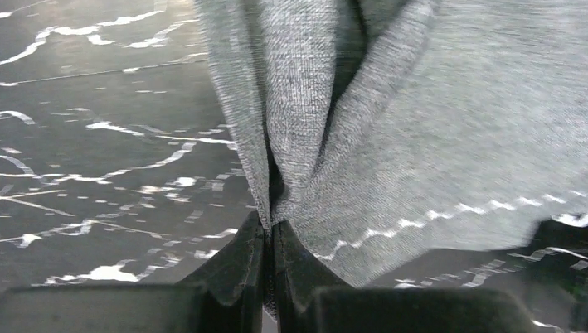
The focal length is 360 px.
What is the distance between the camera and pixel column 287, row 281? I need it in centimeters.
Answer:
8 centimetres
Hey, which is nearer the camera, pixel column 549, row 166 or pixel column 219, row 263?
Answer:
pixel column 219, row 263
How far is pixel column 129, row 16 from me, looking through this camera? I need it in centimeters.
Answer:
18 centimetres
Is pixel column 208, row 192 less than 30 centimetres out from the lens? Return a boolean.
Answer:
true
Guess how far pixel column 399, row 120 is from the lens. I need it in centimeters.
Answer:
22 centimetres
